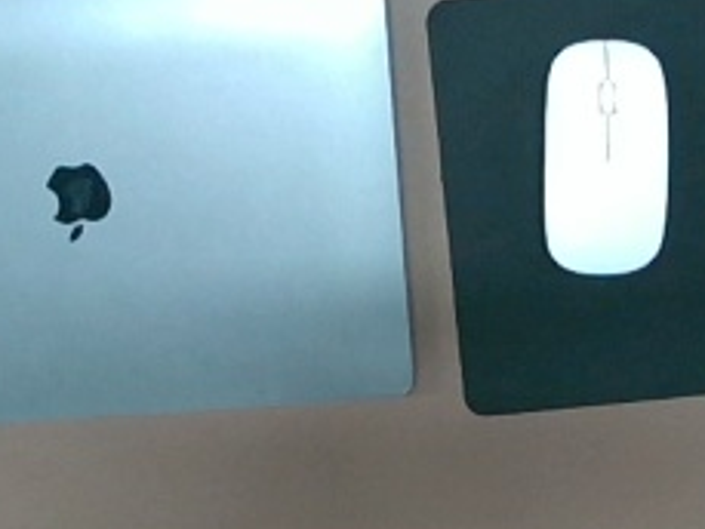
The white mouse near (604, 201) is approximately 5.8 cm in width.
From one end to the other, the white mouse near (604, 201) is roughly 11.4 cm.
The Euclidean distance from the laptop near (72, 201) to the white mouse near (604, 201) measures 25.8 cm.
